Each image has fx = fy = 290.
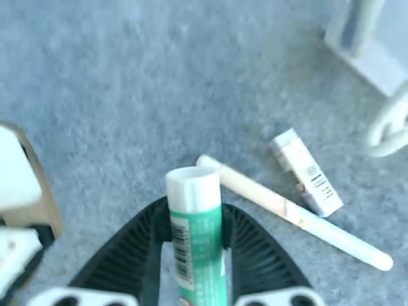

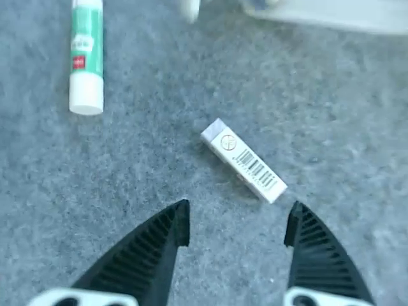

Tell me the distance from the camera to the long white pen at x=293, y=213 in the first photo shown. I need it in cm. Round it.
18 centimeters from the camera.
